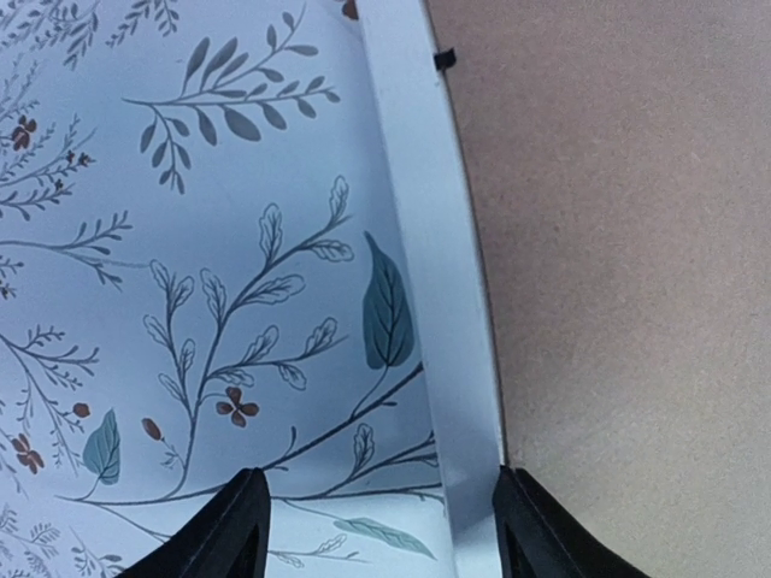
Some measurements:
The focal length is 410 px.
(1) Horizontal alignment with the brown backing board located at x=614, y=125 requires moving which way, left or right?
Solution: right
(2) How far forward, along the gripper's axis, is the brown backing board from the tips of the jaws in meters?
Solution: 0.047
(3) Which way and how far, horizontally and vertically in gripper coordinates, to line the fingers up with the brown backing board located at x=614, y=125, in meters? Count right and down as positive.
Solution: 0.066, -0.085
